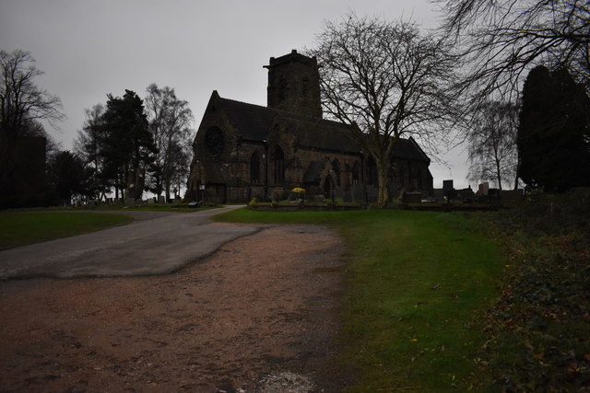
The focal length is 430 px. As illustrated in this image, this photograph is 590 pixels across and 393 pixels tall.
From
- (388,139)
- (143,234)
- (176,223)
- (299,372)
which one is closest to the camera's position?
(299,372)

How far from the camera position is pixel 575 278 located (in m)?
7.48

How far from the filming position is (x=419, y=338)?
6.35 m

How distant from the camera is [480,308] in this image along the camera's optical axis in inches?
284

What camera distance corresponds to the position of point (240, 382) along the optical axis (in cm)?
553

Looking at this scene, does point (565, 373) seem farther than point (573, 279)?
No

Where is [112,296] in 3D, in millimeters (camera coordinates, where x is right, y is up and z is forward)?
(-3852, -2126, 9117)

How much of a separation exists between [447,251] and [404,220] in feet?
27.1

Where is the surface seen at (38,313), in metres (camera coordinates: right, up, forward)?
(-4.83, -2.20, 8.11)

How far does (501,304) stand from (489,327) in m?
1.15

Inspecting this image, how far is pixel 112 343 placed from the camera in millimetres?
6746

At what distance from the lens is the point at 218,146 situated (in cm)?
4722

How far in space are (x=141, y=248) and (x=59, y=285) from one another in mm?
4672

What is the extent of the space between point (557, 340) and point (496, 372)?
0.93m

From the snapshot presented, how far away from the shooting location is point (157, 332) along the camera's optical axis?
7.21 meters

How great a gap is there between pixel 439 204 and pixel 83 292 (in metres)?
20.3

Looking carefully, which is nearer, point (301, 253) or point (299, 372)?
point (299, 372)

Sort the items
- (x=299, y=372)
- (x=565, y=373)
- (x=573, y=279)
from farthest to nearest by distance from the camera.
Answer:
(x=573, y=279), (x=299, y=372), (x=565, y=373)

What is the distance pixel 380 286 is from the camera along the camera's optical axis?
30.5ft

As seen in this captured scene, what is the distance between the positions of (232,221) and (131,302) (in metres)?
15.0

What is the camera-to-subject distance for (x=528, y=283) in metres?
7.82

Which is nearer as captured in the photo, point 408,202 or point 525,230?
point 525,230

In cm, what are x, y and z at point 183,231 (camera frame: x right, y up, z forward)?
(-493, -156, 1914)
